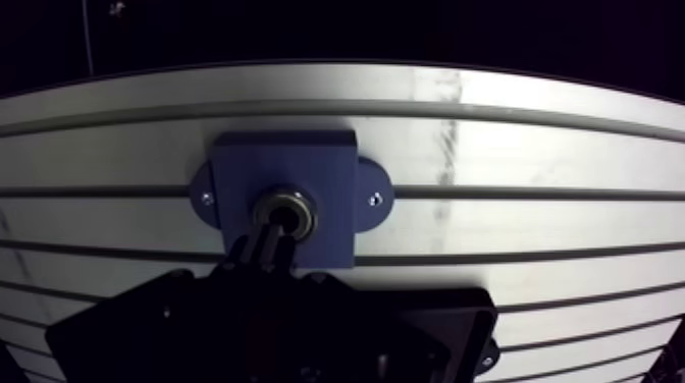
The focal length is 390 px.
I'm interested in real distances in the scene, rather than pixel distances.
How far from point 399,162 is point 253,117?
85 mm

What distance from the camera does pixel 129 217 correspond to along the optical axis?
237 mm

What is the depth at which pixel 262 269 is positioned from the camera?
12.9 centimetres

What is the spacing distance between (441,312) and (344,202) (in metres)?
0.111

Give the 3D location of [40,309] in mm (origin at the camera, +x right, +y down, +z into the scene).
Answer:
(-288, 103, 286)

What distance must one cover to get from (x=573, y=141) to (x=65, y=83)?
1.069ft

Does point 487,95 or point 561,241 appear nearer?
point 487,95

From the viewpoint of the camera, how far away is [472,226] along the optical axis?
239 millimetres

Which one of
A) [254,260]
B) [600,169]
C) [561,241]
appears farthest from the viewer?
[561,241]

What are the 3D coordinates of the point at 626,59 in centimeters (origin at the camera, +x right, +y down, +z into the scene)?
(18.6, -9.2, 18.9)

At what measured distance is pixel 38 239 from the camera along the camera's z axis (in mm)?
247

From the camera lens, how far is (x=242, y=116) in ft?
0.684

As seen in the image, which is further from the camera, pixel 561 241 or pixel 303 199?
pixel 561 241

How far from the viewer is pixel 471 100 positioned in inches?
7.97

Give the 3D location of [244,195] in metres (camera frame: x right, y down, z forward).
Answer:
(-0.049, -0.004, 0.202)

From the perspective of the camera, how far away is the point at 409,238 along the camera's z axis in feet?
0.797

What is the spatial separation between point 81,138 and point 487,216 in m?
0.267

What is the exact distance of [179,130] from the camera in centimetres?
21.1

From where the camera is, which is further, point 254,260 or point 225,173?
point 225,173

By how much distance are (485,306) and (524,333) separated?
3.16 inches

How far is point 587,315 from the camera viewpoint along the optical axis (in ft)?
0.933

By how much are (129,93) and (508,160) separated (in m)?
0.227

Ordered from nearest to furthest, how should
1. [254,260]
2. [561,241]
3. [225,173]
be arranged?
[254,260] < [225,173] < [561,241]
